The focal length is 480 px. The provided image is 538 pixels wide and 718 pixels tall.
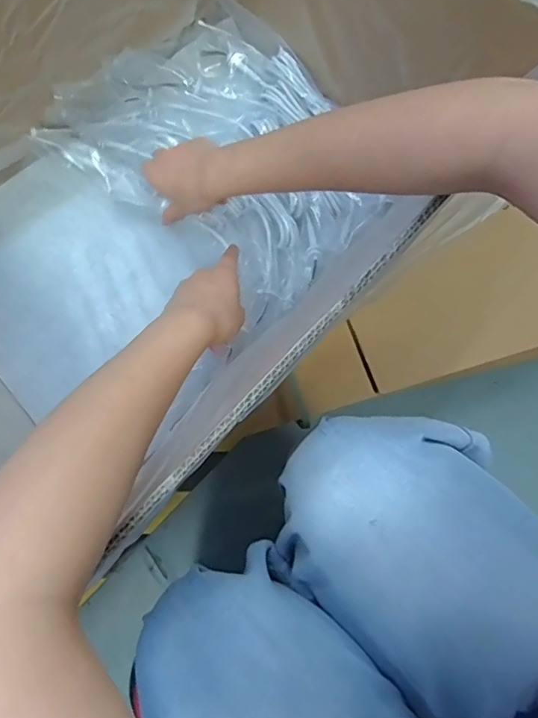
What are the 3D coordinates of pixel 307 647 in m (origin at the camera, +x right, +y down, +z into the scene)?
(0.014, 0.161, 0.332)

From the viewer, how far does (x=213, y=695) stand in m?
0.299

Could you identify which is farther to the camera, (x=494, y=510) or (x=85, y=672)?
(x=494, y=510)

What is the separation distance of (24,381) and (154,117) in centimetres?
32.2

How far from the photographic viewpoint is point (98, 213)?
510mm

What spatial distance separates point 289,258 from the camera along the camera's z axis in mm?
522

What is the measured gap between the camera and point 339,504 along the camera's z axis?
0.347 m

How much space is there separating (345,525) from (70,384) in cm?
30.4

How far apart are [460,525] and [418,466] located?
41mm

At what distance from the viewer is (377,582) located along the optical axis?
352 millimetres

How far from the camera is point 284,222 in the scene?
0.512 m

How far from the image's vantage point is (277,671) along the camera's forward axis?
0.313m

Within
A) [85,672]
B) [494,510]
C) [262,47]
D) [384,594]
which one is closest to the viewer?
[85,672]

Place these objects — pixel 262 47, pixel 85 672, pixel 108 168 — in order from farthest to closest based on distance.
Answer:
pixel 262 47 → pixel 108 168 → pixel 85 672

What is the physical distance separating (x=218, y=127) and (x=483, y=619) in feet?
1.648

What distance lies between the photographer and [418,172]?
31.2 centimetres

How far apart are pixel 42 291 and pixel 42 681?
1.321 feet

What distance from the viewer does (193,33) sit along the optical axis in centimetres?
52.0

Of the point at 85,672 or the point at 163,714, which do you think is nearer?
the point at 85,672

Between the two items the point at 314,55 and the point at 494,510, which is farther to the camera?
the point at 314,55

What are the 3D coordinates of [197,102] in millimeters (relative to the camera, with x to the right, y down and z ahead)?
(-90, -311, 522)

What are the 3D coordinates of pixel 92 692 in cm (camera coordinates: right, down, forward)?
(-6.4, 11.0, 18.1)

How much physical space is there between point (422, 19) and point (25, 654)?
51.3cm
